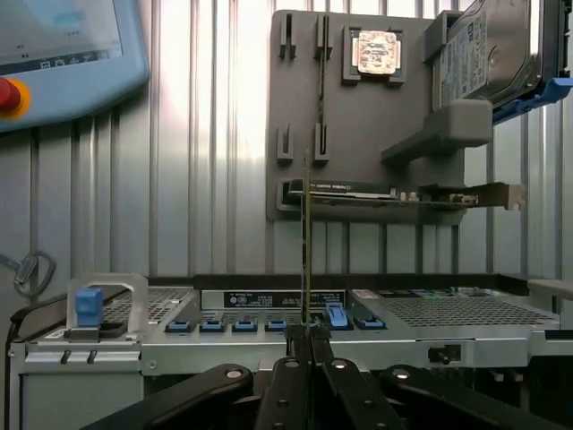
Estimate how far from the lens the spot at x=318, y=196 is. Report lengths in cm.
I'd estimate 29.0 cm.
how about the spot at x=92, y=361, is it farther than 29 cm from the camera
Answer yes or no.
no
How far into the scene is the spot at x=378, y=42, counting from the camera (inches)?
I'd say 13.8 in.
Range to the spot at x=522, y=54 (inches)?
Estimated at 9.2 in.
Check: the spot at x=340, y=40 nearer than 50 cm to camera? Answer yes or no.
yes
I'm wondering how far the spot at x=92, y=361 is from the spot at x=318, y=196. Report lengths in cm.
19.1 cm
